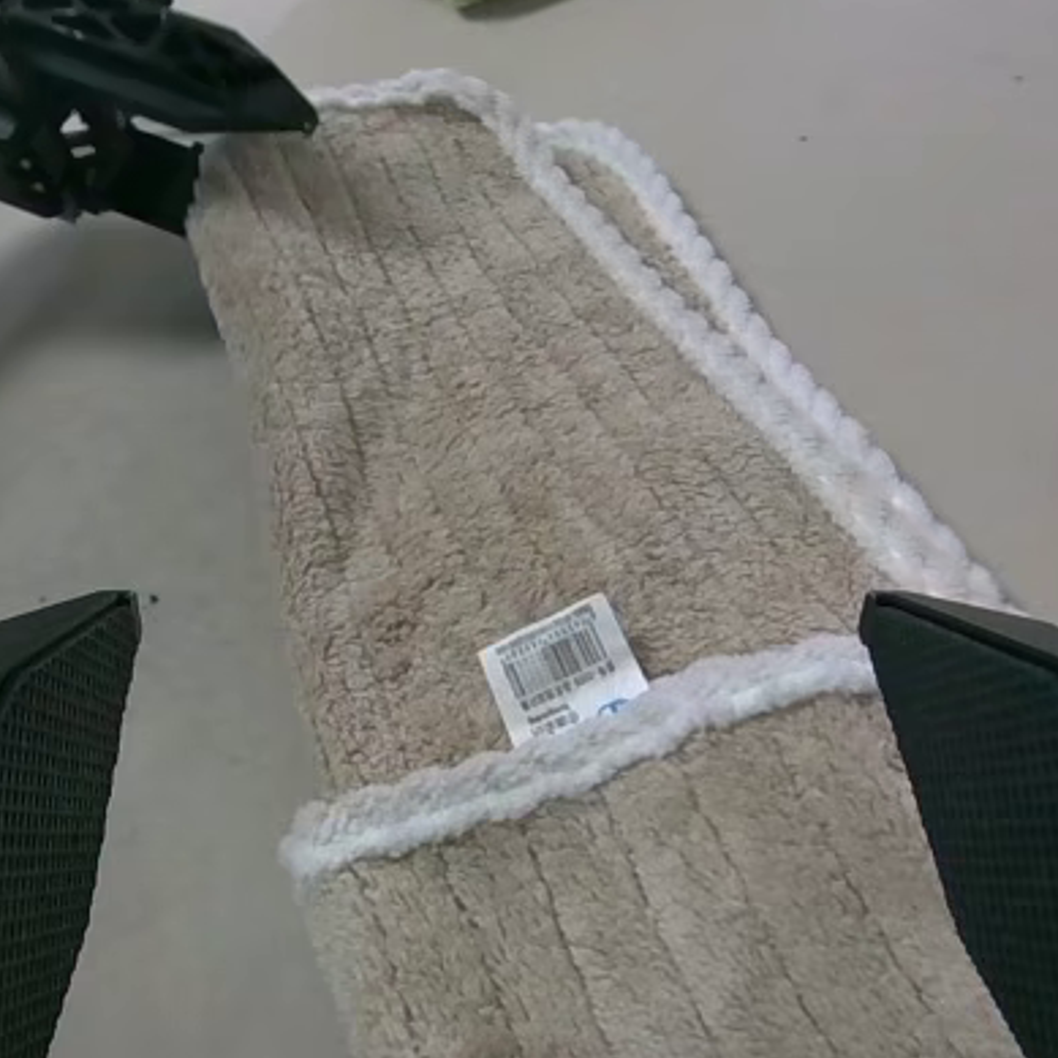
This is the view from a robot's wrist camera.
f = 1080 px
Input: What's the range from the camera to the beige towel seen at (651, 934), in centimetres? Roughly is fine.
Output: 15 centimetres
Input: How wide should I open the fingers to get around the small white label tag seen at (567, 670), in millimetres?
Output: 25 millimetres
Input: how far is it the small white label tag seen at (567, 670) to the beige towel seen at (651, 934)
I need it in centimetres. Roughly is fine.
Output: 5 centimetres
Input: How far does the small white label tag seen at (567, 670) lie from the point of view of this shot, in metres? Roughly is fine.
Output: 0.19 metres
